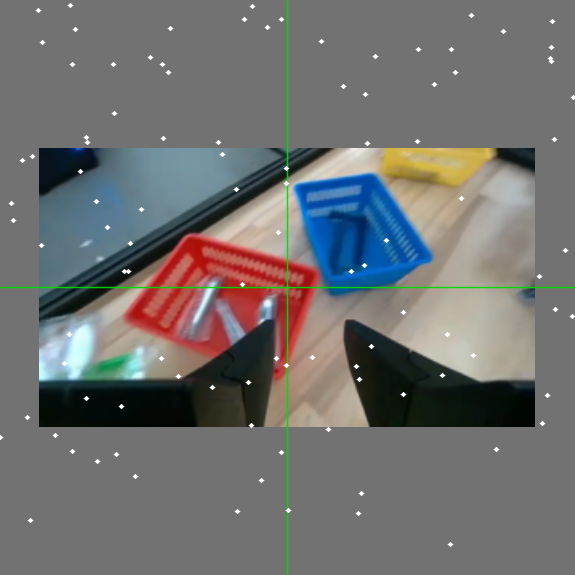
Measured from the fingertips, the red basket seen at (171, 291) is 20.5 cm away.
